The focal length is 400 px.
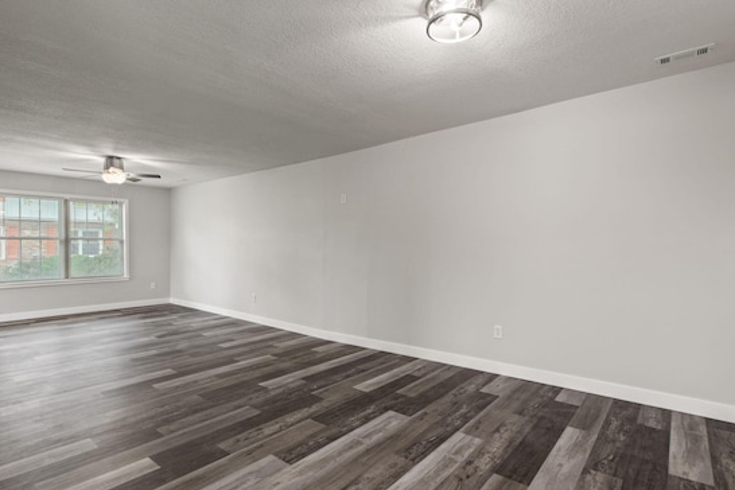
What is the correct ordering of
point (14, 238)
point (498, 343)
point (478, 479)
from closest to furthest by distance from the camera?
point (478, 479) → point (498, 343) → point (14, 238)

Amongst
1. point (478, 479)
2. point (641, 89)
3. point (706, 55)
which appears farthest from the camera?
point (641, 89)

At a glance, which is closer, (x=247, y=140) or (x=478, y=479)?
(x=478, y=479)

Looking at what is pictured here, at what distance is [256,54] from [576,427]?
3.28 meters

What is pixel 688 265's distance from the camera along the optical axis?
113 inches

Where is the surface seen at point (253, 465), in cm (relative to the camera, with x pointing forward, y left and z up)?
(229, 65, -126)

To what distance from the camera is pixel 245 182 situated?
673 centimetres

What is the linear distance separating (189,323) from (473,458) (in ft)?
17.3

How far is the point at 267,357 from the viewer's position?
14.8 feet

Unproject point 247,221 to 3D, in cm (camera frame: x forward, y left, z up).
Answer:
(667, 200, 39)

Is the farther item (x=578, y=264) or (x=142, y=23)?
(x=578, y=264)

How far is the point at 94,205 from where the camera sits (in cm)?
749

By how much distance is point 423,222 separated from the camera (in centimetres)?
442

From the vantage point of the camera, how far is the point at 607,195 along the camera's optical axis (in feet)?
10.5

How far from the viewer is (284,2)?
202 cm

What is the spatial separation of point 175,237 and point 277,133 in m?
5.05

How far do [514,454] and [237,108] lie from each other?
3421 millimetres

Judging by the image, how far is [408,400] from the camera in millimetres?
3223

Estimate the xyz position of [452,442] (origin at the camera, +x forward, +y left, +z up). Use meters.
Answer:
(2.53, -0.55, -1.26)

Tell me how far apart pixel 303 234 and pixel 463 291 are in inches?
102

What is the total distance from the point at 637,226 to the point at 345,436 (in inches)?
106

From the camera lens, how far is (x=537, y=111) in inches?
140

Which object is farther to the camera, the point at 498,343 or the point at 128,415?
the point at 498,343
